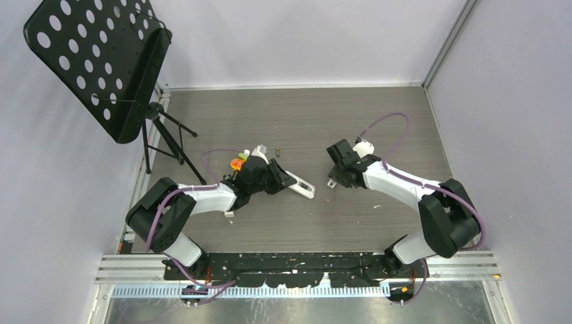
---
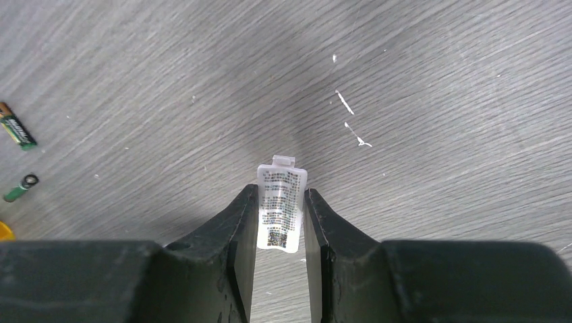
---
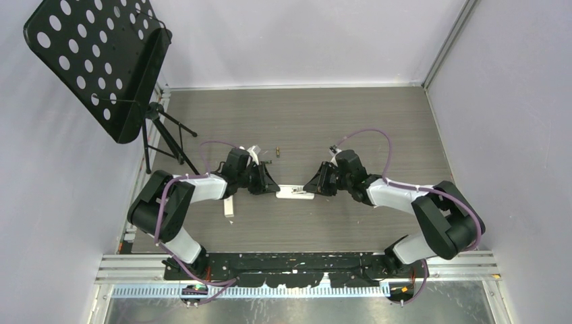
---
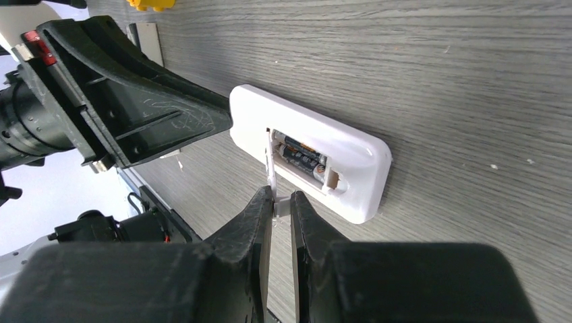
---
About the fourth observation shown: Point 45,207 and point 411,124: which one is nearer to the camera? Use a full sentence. Comparing point 45,207 and point 411,124, the smaller distance from the camera belongs to point 411,124.
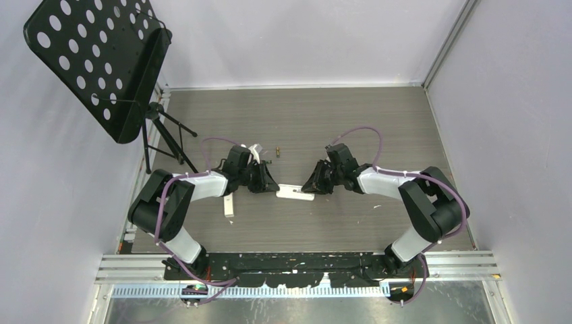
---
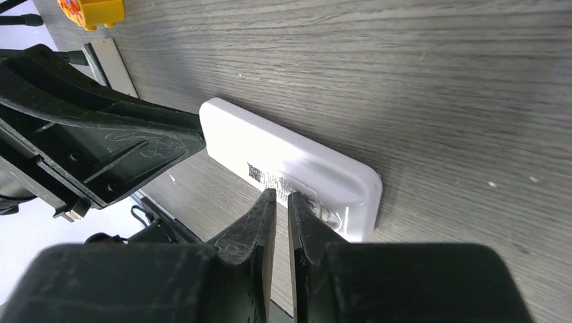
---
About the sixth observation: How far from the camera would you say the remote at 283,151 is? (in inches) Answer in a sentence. The camera's distance to the remote at 283,151 comes out to 5.9 inches.
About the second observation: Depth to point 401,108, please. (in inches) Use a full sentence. Relative to the camera, point 401,108 sits at a depth of 6.3 inches.
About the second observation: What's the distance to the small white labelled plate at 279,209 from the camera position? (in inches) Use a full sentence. Along the camera's viewing axis, the small white labelled plate at 279,209 is 6.0 inches out.
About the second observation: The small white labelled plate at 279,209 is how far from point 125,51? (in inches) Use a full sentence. The segment joining point 125,51 and the small white labelled plate at 279,209 has a length of 5.9 inches.
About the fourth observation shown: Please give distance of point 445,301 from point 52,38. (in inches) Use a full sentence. The vector from point 445,301 to point 52,38 has a length of 9.1 inches.
